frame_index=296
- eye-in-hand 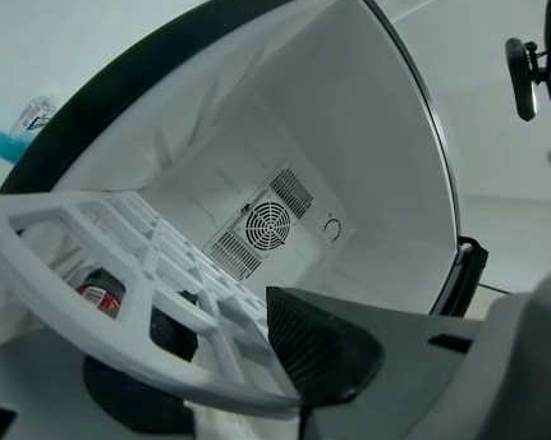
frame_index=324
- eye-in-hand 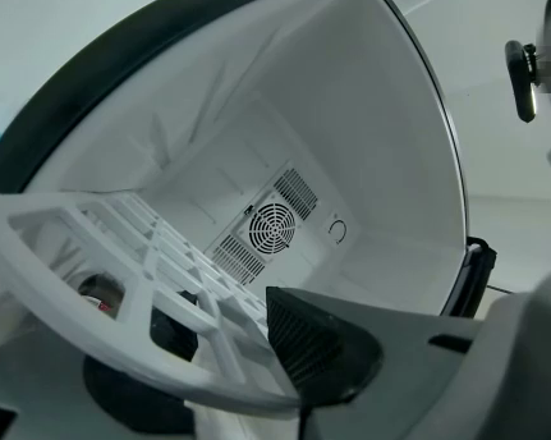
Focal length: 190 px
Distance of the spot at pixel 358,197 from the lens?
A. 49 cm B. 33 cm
B.
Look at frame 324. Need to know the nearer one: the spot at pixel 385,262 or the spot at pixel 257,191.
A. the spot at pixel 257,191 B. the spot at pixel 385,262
A.
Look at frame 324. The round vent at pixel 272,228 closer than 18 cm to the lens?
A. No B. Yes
A.
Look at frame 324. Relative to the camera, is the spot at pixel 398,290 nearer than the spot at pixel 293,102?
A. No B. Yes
A.
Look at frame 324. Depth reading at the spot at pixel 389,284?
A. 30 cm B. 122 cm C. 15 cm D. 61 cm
A.
